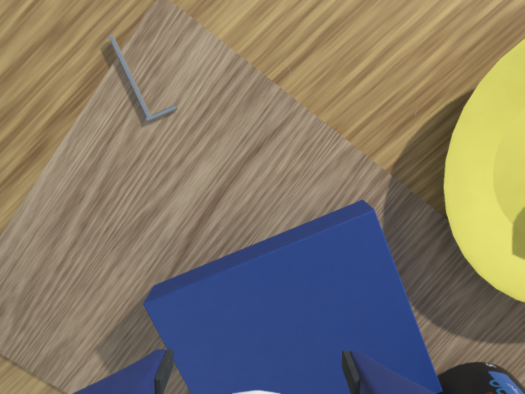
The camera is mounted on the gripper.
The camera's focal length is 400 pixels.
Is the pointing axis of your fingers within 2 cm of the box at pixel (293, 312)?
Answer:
no
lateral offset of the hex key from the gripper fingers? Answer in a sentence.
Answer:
The side-to-side move that centers the gripper on the hex key is 7 cm to the left.
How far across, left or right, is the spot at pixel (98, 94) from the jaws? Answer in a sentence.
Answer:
Measured sideways from the fingers, the position of the spot at pixel (98, 94) is 9 cm to the left.
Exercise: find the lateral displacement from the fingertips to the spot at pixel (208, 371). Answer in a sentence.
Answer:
The side offset from the fingertips to the spot at pixel (208, 371) works out to 3 cm to the left.
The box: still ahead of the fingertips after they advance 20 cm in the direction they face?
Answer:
no
